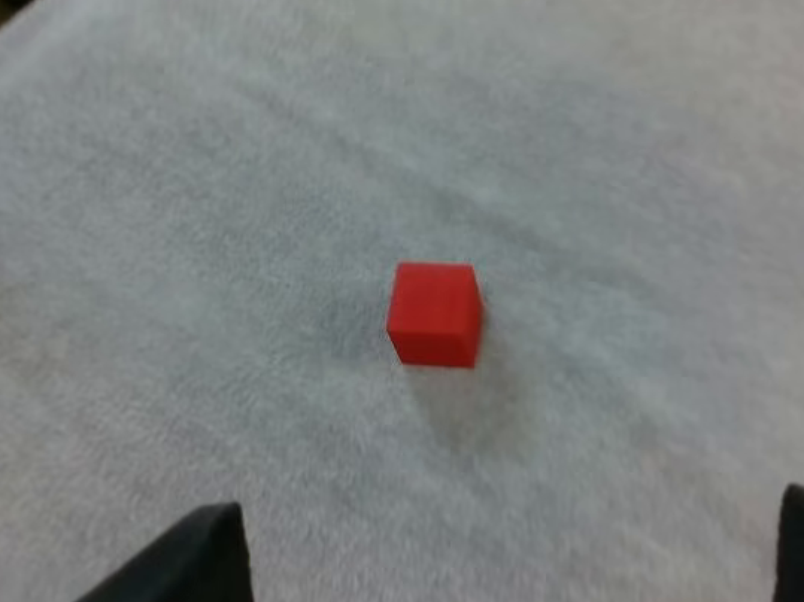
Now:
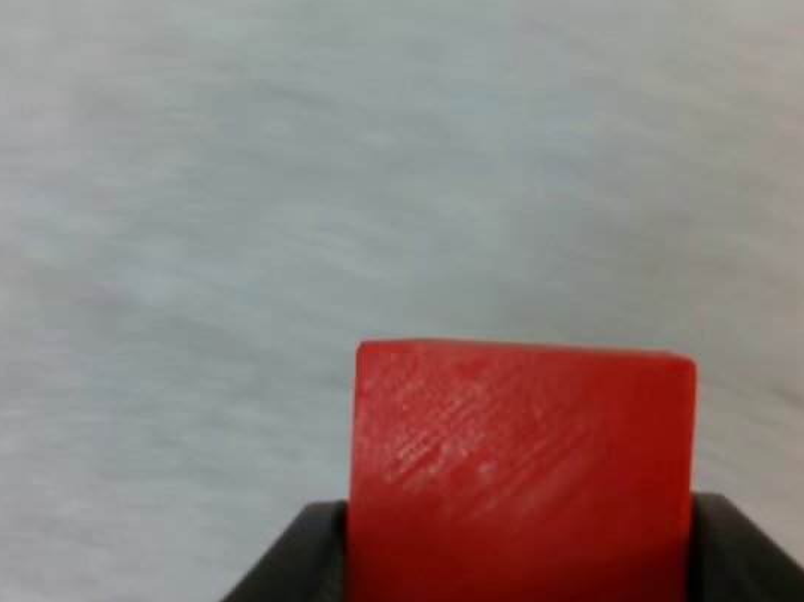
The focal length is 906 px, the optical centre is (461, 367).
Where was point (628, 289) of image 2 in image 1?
out of view
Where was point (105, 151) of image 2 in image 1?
[480, 110]
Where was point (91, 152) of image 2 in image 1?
[471, 110]
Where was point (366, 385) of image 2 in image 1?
moved
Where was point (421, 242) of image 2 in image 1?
[698, 199]
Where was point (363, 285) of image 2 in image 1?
[646, 220]
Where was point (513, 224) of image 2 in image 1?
[775, 198]
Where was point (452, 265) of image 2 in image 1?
[720, 218]
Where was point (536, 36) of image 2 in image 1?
out of view
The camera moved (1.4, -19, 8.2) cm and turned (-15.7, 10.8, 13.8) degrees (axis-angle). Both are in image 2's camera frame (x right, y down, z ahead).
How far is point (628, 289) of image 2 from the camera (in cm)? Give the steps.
Same point in image 1: out of view, so can't triangulate
Depth: about 37.9 cm
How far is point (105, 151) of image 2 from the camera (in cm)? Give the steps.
Same point in image 1: (480, 110)
Lens distortion: small
Corrected for the turn = (480, 110) rotated by (15.7, -10.8, -13.8) degrees = (194, -171)
Parallax in y = -171 - 151 = -322 px
Pixels from centre = -171 - 367 = -538 px
Depth = (focal length * move down - pixels from centre * move ahead) / parallax = (906 * (-19) - (-538) * 8.2) / (-322) = (-17214 - (-4411.6)) / (-322) = -12802.4 / (-322) = 39.8 cm
